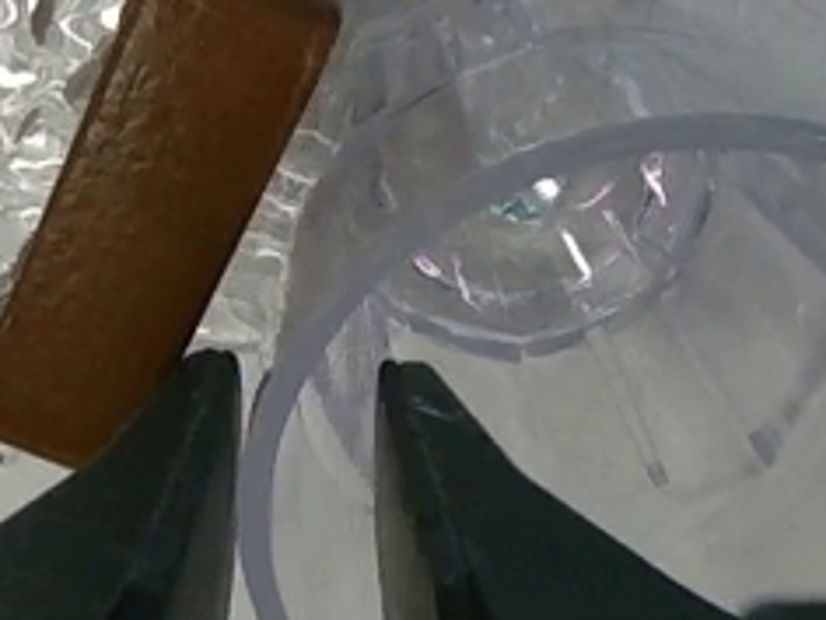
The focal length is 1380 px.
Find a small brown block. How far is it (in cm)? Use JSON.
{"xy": [215, 61], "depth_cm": 12.7}
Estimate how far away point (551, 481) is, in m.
0.244
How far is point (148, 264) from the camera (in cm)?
13.5
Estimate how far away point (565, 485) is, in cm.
24.4
